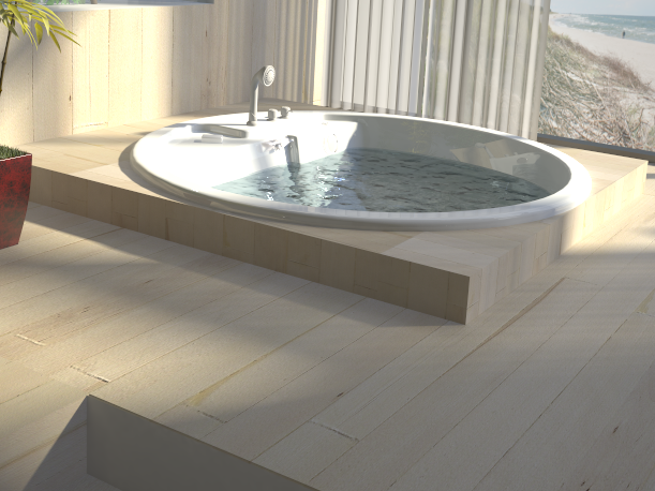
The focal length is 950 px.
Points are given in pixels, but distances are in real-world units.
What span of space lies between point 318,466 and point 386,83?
322cm

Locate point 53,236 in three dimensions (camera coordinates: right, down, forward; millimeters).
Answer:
(-810, -28, 2822)

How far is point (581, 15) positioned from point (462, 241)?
1182 cm

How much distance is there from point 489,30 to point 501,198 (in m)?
1.25

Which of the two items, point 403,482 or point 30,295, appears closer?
point 403,482

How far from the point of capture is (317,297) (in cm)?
248

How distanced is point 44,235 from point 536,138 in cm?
235

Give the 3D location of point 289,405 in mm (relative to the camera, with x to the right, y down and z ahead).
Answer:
(-74, 314, 1928)

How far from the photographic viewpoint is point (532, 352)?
2.23m

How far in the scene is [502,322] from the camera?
7.82 ft

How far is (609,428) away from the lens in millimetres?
1910

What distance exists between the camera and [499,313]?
7.99 ft

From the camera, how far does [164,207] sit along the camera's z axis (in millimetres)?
2814

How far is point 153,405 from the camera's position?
1.90m

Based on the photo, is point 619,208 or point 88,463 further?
point 619,208

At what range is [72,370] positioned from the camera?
6.64 ft

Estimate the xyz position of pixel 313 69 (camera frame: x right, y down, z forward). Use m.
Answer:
(-0.07, -0.91, 4.83)

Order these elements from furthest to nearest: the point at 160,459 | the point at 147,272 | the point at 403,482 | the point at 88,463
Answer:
the point at 147,272 → the point at 88,463 → the point at 160,459 → the point at 403,482

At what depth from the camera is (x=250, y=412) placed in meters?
1.90

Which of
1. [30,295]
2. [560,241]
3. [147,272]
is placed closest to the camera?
[30,295]

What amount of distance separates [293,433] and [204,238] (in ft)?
3.42

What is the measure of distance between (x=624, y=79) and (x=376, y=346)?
1244 centimetres

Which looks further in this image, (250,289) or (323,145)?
(323,145)
